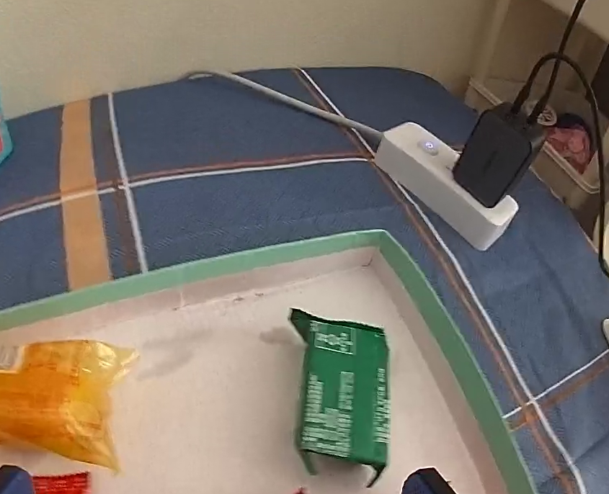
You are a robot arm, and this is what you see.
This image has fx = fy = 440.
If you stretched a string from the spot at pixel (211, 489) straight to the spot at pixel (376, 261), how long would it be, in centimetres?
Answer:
16.1 centimetres
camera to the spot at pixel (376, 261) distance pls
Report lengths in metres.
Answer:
0.269 metres
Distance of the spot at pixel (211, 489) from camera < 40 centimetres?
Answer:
yes
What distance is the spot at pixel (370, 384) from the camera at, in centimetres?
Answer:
19.2 centimetres
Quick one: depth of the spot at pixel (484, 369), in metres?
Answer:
0.245 metres
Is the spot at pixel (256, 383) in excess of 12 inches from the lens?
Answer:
no
